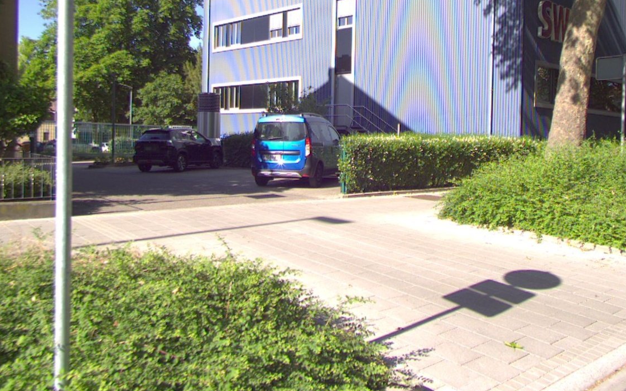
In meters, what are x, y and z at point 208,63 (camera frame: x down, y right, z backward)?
(-8.59, -7.04, -36.83)

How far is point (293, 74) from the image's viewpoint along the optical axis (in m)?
31.4

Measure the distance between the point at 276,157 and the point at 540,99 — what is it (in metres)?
14.6

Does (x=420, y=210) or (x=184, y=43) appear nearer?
(x=420, y=210)

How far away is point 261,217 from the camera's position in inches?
342

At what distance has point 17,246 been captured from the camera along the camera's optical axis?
6108 millimetres

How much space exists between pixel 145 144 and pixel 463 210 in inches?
533

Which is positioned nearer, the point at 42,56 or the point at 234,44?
the point at 234,44

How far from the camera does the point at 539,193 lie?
28.9ft

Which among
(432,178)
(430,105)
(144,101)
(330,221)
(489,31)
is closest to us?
(330,221)

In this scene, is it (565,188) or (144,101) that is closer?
(565,188)

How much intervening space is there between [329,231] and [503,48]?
17964 mm

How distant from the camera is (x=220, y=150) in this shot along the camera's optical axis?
74.9 ft

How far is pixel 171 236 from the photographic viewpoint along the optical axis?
697 centimetres

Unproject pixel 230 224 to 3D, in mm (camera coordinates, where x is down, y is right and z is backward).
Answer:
(392, -1181, -7956)

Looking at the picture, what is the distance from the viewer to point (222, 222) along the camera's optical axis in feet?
26.6

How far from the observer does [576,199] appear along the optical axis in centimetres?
847

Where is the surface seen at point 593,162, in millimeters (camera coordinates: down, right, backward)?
(-558, 4810, -9489)

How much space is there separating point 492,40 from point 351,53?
785cm

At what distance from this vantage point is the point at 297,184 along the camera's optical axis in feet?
46.4

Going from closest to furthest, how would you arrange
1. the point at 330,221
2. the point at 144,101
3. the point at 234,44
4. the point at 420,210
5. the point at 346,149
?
the point at 330,221 < the point at 420,210 < the point at 346,149 < the point at 234,44 < the point at 144,101

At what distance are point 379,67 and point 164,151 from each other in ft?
40.4

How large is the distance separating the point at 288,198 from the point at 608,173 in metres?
5.67
